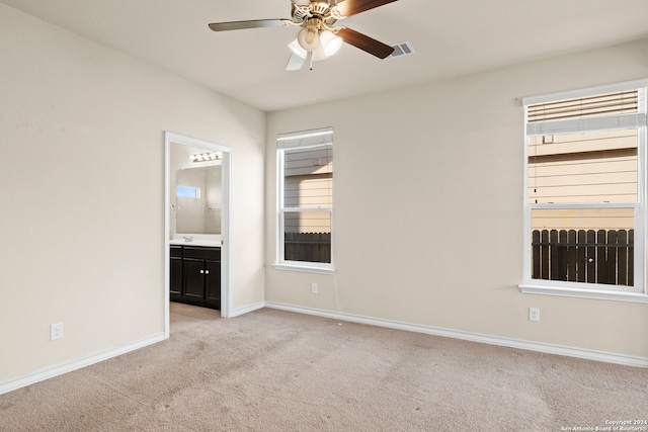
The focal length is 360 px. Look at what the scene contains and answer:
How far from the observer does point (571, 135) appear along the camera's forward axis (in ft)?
10.6

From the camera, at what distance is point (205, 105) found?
3.96 meters

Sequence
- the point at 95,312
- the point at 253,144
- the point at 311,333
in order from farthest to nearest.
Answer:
the point at 253,144, the point at 311,333, the point at 95,312

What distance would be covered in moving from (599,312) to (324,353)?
2381mm

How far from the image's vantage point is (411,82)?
376 cm

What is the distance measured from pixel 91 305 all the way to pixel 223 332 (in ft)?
4.17

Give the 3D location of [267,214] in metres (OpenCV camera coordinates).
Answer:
(-0.76, -0.01, 4.85)

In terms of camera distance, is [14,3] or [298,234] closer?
[14,3]

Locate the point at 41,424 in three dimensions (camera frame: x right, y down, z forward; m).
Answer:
(-1.64, 1.21, 2.08)

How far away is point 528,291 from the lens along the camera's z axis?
329cm

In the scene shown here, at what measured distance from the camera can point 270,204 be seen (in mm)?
4828

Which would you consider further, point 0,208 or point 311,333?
point 311,333

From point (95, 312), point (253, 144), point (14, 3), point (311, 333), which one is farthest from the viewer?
point (253, 144)

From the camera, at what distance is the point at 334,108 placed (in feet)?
14.2

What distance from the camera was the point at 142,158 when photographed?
3338 mm

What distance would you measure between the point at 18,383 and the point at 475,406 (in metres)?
3.12

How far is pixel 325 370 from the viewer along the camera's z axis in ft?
9.27

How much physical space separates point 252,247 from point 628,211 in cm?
390

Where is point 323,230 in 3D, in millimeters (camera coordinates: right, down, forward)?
(-6, 180, 4543)

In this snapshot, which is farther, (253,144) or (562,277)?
(253,144)

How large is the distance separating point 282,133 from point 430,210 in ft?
7.18

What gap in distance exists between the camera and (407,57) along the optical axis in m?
3.19

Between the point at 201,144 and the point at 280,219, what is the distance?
4.75 ft
